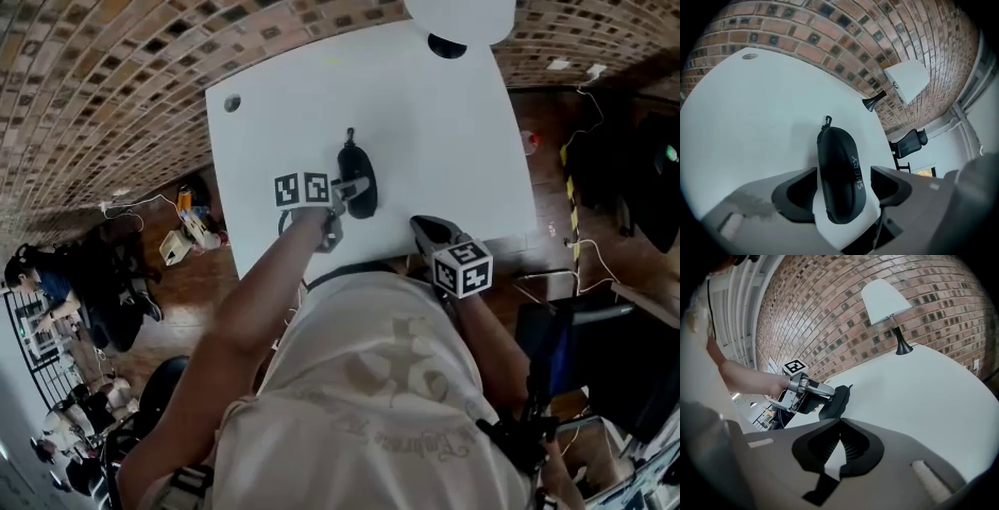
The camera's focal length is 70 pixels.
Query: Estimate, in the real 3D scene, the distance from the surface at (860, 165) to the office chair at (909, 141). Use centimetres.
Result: Roughly 134.2 cm
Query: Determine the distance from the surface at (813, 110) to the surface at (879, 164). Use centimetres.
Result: Roughly 27.7 cm
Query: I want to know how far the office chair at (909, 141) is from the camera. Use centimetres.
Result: Roughly 98.6 cm
